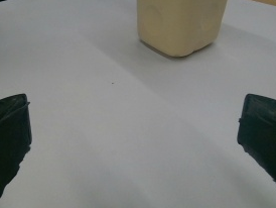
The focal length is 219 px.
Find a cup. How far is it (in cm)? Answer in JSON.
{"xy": [182, 6], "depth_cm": 21.2}
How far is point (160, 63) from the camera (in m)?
0.254
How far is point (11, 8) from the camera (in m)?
0.423
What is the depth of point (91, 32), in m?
0.325
